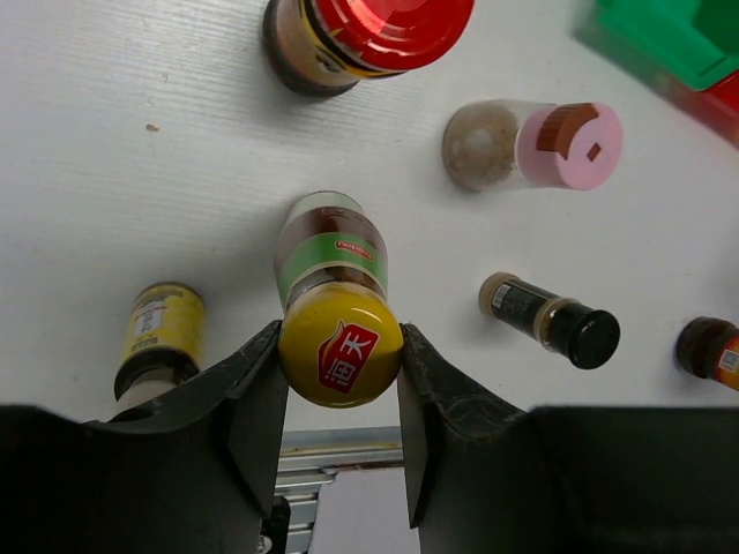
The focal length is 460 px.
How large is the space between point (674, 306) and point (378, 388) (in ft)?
1.507

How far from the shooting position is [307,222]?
0.643 ft

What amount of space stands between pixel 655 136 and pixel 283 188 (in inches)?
13.01

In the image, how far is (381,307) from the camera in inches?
5.08

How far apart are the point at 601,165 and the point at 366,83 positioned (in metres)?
0.153

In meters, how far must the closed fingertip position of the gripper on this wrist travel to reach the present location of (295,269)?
0.034

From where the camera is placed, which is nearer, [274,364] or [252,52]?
[274,364]

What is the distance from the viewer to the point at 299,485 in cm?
36.8

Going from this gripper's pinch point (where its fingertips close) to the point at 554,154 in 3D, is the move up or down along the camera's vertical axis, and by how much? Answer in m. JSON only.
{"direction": "up", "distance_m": 0.084}

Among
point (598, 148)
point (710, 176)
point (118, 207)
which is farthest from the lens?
point (710, 176)

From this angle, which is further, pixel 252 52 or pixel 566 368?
pixel 566 368

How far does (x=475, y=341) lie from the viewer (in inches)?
15.20

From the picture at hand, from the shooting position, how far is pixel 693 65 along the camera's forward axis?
0.346 metres

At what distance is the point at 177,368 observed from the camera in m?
0.193

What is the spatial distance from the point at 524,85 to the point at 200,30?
230 millimetres

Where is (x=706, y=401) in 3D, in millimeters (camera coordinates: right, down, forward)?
(405, 140, 526)

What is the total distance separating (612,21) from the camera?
1.047ft

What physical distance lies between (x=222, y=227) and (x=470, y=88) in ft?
0.656

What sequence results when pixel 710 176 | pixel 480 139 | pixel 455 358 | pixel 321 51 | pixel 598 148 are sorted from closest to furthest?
pixel 321 51, pixel 598 148, pixel 480 139, pixel 455 358, pixel 710 176

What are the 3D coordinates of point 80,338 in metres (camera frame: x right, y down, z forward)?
(-0.175, 0.036, 0.280)

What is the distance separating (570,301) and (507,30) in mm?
197

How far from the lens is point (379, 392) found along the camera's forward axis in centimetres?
13.4

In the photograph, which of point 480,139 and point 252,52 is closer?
point 252,52

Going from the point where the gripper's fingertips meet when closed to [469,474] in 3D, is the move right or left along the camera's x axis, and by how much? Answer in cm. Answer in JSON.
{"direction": "right", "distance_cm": 1.7}

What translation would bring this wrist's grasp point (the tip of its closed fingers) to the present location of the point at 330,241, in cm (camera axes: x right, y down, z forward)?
(-0.6, -3.2, 2.4)

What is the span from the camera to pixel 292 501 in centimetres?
37.0

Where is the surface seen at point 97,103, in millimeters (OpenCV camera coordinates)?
(-147, -100, 251)
